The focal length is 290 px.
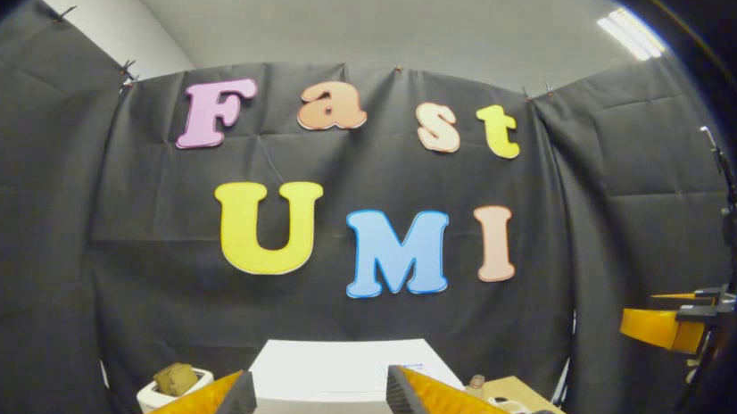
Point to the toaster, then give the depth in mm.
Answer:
(155, 400), 353 mm

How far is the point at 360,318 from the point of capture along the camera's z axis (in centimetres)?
87.1

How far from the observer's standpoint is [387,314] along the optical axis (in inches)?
35.23

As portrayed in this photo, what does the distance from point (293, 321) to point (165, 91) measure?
1.188 m

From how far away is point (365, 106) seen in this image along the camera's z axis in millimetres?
1098

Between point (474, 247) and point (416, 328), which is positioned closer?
point (416, 328)

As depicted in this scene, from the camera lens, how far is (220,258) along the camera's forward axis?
2.593 ft

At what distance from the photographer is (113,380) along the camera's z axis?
532 millimetres

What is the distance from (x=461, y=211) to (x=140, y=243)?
1.163 meters

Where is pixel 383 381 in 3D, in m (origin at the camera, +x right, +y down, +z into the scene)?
(0.045, 0.382, 0.462)

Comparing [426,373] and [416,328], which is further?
[416,328]

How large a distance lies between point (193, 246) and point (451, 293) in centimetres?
91.0

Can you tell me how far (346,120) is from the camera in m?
1.060

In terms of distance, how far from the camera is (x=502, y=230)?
106.2cm

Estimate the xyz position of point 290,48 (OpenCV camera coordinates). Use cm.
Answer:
(-55.8, -153.0, 197.4)

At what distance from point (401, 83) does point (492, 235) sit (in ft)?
2.723

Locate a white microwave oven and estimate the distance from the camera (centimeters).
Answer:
(327, 401), 38.6 centimeters

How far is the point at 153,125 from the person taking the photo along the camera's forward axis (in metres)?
0.849
